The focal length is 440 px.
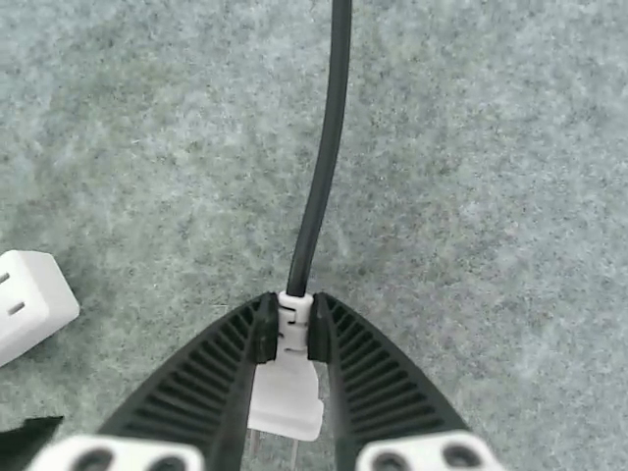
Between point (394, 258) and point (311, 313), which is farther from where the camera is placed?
point (394, 258)

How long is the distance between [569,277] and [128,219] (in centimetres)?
18.6

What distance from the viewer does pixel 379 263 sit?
0.606 feet

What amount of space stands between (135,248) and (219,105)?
0.069 metres

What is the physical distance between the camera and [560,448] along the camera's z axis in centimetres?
17.6

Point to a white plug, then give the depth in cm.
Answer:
(284,393), 13.0 cm

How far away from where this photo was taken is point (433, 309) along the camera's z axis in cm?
18.3

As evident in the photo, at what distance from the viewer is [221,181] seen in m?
0.186

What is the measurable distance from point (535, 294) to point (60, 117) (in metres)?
0.213

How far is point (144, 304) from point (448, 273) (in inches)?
4.93

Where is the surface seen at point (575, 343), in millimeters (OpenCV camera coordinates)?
(104, 44, 183)

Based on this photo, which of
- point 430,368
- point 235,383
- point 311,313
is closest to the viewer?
point 235,383

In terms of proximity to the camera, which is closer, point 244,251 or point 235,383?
point 235,383

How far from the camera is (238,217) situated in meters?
0.184

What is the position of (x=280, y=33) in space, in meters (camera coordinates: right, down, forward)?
(-0.019, -0.089, 0.196)

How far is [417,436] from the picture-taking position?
8.1 cm

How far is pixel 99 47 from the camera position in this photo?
0.628 feet

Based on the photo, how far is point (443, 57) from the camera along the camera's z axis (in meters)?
0.197
